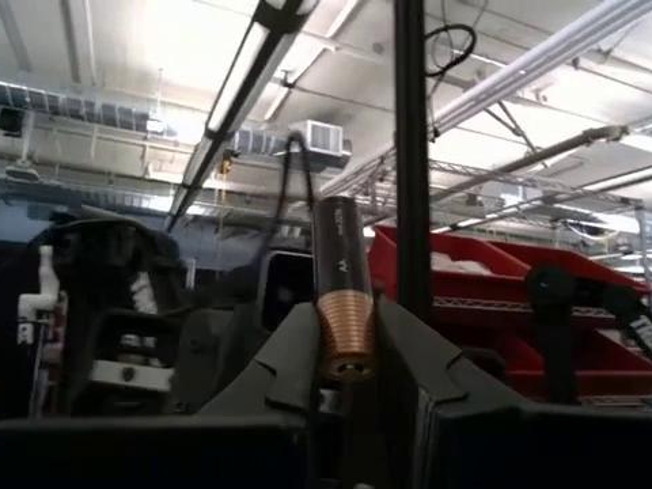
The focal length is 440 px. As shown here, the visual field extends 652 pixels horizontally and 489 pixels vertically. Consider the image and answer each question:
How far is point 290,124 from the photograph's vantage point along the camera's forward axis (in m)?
3.98

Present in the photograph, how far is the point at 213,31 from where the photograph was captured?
116.53 inches

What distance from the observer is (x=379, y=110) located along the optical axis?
12.570ft

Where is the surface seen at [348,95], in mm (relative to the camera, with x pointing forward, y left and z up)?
(3674, -177, 1231)

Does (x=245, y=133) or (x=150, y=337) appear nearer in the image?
(x=150, y=337)

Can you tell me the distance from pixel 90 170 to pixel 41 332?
2.44 m

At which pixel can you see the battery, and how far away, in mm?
(342, 302), 98 mm

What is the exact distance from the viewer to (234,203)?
4718 millimetres

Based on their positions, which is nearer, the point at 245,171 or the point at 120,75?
the point at 120,75

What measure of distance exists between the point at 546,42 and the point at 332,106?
1.81m

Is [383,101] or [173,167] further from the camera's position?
[173,167]

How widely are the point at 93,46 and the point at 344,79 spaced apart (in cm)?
188.1

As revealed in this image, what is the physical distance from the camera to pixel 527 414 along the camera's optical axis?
0.141 ft

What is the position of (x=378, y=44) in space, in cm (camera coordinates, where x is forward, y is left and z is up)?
(299.9, -34.6, 134.9)

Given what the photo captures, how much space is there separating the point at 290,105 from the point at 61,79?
1813mm

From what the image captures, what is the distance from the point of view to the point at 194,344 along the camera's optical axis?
0.17 m

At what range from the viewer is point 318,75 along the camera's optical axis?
11.329ft

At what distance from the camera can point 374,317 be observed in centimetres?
9.7
